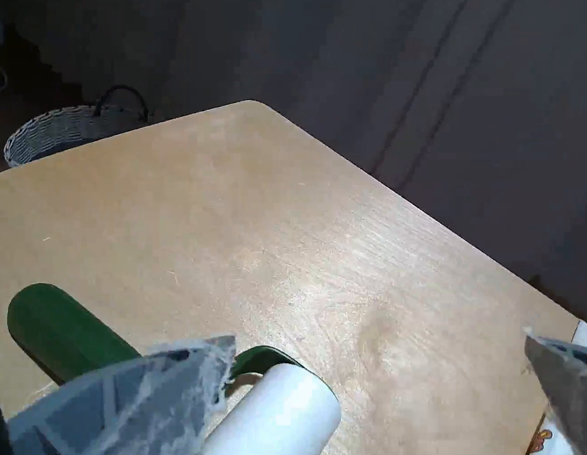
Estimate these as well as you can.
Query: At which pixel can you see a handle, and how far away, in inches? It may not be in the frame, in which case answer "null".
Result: 66,331, 8.3 inches
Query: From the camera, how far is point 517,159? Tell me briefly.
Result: I'd say 36.4 inches.
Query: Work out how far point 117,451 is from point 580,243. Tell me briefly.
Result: The distance is about 43.1 inches.
